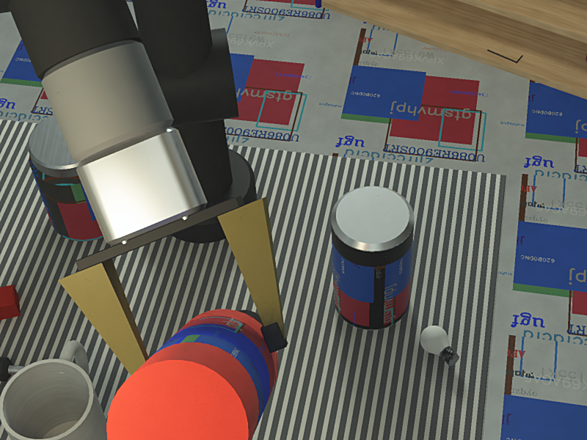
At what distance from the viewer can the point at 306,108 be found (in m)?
2.234

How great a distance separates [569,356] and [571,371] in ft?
0.099

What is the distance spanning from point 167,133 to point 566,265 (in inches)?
59.87

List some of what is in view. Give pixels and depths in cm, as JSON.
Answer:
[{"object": "bulb", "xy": [438, 344], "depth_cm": 89.3}, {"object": "bottle", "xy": [199, 383], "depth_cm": 44.7}]

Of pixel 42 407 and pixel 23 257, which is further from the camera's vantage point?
pixel 23 257

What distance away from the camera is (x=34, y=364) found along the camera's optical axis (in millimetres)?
810

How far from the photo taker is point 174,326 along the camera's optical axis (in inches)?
37.01

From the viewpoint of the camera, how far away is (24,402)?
0.828 metres

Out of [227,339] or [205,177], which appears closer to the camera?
[227,339]

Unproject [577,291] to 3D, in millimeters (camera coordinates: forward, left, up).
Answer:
(1919, -506, -128)

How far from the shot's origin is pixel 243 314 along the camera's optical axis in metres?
0.579

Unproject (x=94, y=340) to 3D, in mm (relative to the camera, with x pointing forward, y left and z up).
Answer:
(935, 173, -105)

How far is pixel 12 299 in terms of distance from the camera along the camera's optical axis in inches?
37.02

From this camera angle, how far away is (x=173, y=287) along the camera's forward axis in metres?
0.966

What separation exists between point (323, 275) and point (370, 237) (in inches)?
5.45

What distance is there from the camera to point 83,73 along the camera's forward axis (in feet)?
1.739

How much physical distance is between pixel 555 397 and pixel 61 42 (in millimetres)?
1428

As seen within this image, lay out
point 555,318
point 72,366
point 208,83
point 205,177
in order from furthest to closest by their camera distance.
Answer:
point 555,318 > point 205,177 > point 208,83 > point 72,366
